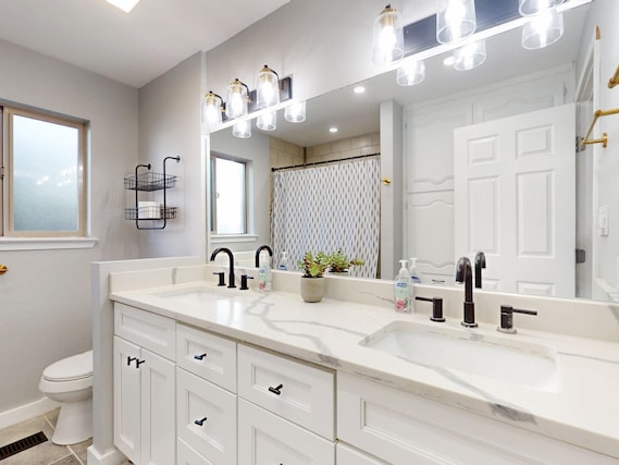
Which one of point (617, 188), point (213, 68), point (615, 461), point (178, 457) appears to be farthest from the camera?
point (213, 68)

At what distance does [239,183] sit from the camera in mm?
2031

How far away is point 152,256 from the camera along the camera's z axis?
2555 millimetres

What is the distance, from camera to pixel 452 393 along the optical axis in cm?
62

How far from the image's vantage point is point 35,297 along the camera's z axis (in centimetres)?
221

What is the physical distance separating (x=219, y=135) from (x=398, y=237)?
4.69 ft

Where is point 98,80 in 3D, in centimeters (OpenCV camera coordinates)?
(-160, -116, 249)

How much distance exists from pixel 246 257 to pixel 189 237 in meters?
0.55

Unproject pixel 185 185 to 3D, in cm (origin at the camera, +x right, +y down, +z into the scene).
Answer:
(-87, -33, 229)

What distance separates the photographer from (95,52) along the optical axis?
2213mm

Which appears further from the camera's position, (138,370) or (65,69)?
(65,69)

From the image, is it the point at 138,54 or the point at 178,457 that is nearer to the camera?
the point at 178,457

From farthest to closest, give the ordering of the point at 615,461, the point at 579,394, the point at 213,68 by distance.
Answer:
the point at 213,68
the point at 579,394
the point at 615,461

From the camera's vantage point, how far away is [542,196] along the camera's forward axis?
1.02m

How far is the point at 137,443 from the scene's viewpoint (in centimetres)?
152

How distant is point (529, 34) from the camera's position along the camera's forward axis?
1.06 metres

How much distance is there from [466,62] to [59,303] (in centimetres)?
284

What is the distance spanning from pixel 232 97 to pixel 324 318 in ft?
4.89

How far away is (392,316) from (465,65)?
3.23 feet

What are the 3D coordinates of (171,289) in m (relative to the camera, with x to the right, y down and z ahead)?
(-0.78, 0.32, 1.83)

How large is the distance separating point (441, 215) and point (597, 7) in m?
0.78

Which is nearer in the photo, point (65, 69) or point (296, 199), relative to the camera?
point (296, 199)

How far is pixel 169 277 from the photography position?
1.94 metres
